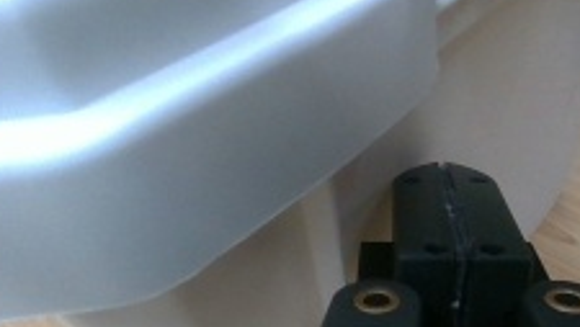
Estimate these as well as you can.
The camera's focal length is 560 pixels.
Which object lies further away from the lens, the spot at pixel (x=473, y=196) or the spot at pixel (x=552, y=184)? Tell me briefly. The spot at pixel (x=552, y=184) is further away.
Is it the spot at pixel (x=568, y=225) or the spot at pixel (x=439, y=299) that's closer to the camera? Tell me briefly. The spot at pixel (x=439, y=299) is the nearer one.
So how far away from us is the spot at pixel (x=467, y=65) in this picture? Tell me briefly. I'd estimate 102 millimetres.
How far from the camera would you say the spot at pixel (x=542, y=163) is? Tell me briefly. Estimated at 173 millimetres.
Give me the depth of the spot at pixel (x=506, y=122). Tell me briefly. That's 137 millimetres.
